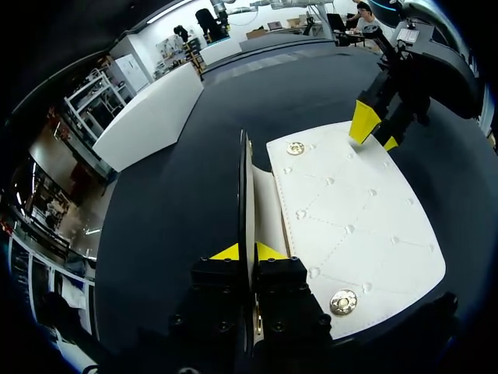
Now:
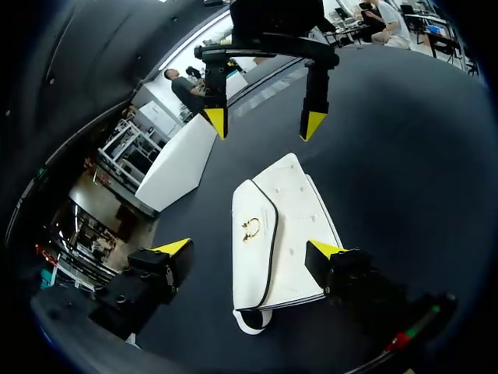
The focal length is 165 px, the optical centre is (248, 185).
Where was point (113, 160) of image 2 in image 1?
[77, 112]
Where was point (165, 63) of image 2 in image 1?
[156, 17]
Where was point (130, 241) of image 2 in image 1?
[82, 205]
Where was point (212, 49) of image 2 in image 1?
moved
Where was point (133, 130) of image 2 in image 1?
[103, 82]
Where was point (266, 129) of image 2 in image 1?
[276, 92]
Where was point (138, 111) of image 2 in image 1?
[113, 62]
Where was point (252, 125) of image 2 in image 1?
[254, 86]
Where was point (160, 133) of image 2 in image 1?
[130, 89]
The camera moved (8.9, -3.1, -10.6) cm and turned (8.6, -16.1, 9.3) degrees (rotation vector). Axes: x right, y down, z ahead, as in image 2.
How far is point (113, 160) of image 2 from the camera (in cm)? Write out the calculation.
Same point in image 1: (77, 112)
Lens distortion: too large to triangulate
Depth ≈ 235.6 cm
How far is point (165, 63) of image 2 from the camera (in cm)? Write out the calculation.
Same point in image 1: (156, 17)
Lens distortion: too large to triangulate
Depth ≈ 354.9 cm
